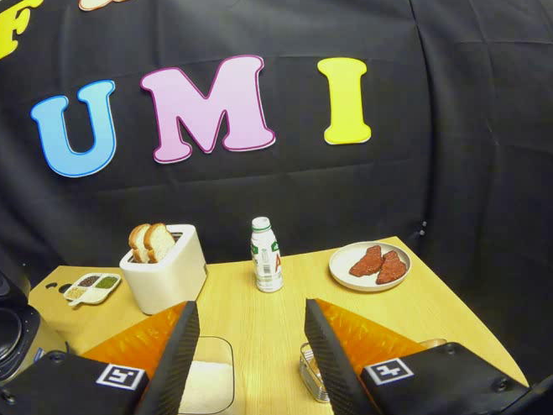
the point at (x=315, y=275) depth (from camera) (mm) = 680
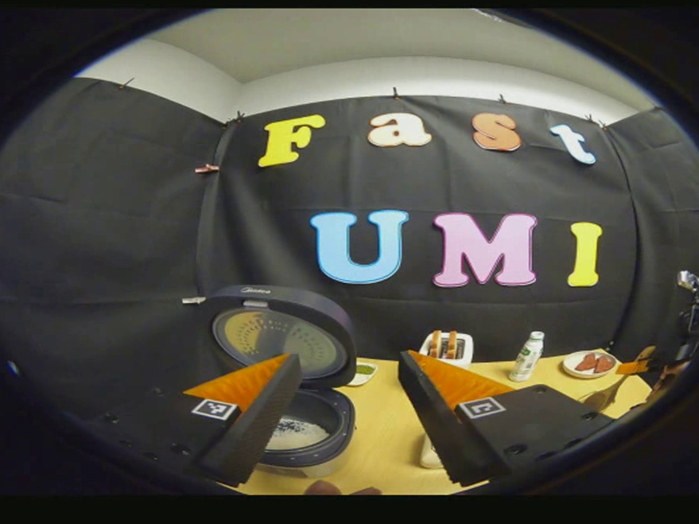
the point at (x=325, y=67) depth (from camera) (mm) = 999
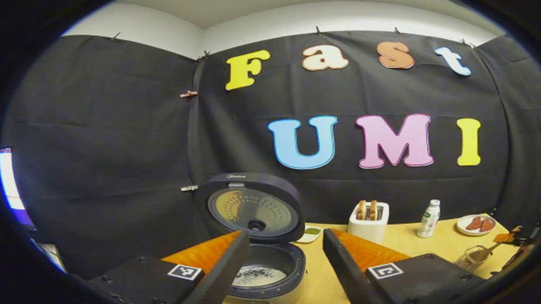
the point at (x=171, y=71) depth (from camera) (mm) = 981
